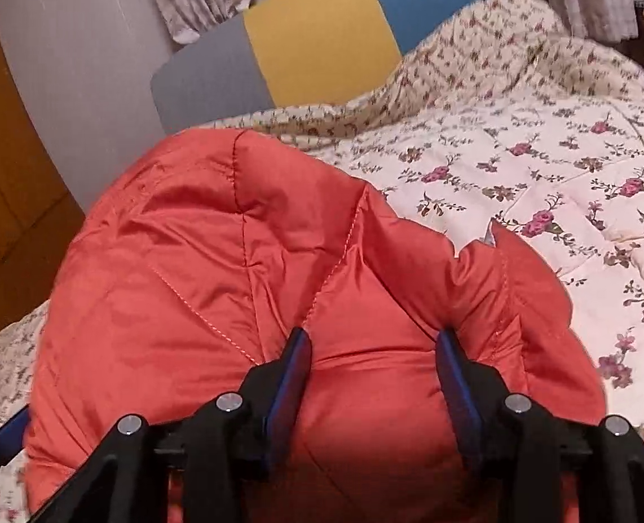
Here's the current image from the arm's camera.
The nearer to the camera, of the surface at (x=612, y=353) and the surface at (x=364, y=420), is the surface at (x=364, y=420).
The surface at (x=182, y=337) and the surface at (x=317, y=22) sit about 38 inches from each other.
In this photo, of the surface at (x=317, y=22) and the surface at (x=534, y=342), the one closer to the camera is the surface at (x=534, y=342).
The scene depth at the surface at (x=409, y=66) is 31 inches.
Of the surface at (x=168, y=186) and the surface at (x=182, y=337), the camera is closer to the surface at (x=182, y=337).
